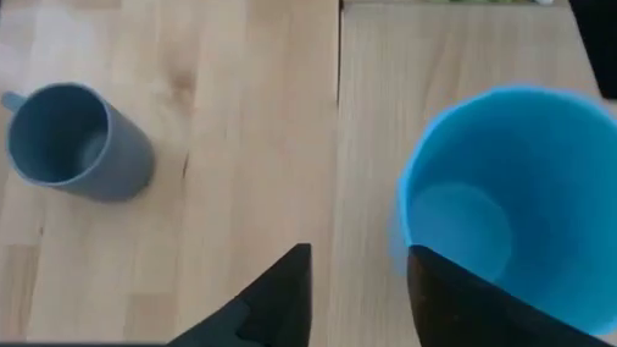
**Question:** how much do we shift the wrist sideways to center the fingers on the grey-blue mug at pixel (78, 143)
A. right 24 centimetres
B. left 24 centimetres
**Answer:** B

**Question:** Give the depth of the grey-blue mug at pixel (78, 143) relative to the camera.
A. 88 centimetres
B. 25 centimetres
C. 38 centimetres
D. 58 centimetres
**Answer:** C

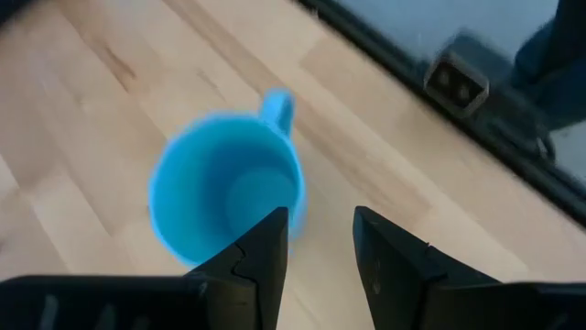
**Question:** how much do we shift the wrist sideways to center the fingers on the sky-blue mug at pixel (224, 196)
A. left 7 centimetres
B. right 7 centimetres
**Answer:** A

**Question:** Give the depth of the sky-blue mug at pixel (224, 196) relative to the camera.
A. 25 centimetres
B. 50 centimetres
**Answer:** A

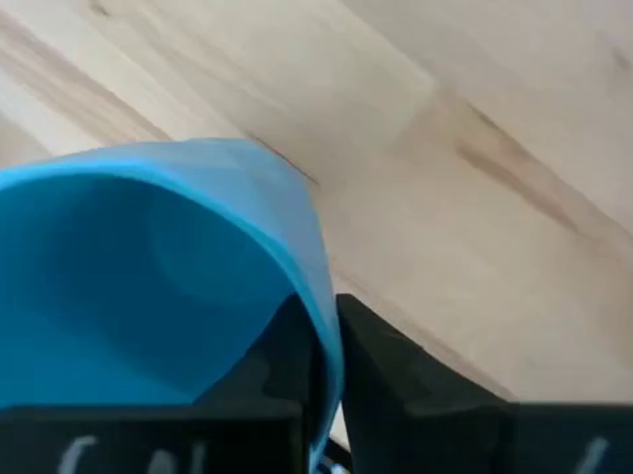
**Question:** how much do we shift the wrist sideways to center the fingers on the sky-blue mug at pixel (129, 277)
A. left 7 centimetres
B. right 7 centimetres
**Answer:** A

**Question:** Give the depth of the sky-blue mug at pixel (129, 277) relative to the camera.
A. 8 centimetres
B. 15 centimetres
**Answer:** B

